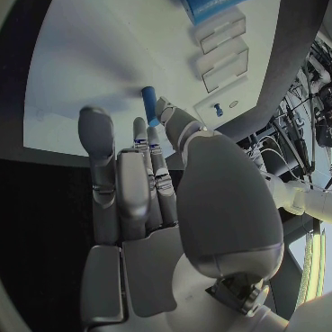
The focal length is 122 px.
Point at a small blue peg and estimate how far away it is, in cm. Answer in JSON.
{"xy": [150, 106], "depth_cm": 12.9}
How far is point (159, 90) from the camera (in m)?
0.163
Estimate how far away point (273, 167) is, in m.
1.280
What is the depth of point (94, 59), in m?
0.088
